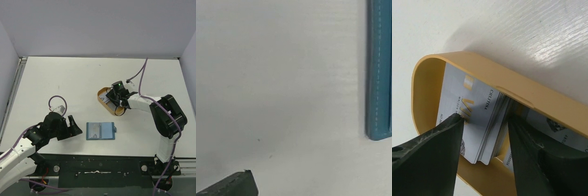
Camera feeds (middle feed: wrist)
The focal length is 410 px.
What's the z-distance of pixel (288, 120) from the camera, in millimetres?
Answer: ~203 mm
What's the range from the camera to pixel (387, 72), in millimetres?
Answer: ~214 mm
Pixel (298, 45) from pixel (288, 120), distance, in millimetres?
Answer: ~37 mm
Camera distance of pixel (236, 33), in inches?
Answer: ~7.2 in
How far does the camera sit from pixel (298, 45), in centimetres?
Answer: ~19.6 cm
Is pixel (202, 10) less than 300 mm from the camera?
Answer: yes
